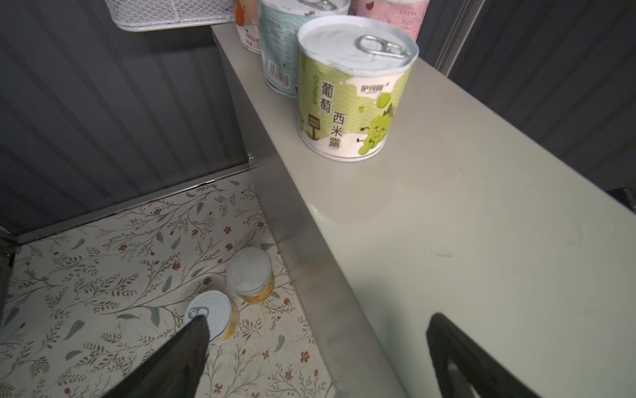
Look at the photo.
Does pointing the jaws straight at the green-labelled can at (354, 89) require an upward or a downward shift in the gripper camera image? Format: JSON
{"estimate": "up"}
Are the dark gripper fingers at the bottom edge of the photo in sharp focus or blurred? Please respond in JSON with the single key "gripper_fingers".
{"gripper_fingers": "blurred"}
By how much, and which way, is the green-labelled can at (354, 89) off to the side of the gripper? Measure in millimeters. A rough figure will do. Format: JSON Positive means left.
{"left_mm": -23}
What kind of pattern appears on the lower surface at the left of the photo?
A leaf and floral pattern.
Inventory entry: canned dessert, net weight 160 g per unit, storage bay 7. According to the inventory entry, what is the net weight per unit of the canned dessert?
The inventory entry gives a net weight of 160 g per unit.
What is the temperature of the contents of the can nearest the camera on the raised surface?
Cannot be determined from the photo.
